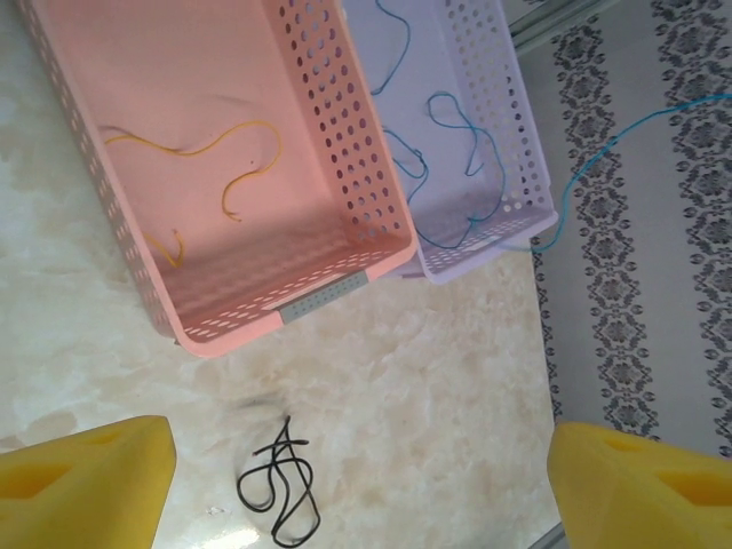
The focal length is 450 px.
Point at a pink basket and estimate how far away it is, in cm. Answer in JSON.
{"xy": [168, 73], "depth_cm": 34.3}
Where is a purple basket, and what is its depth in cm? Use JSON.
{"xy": [461, 54], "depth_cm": 55.8}
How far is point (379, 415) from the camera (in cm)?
44.1
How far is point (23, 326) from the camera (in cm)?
27.5
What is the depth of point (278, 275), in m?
0.384
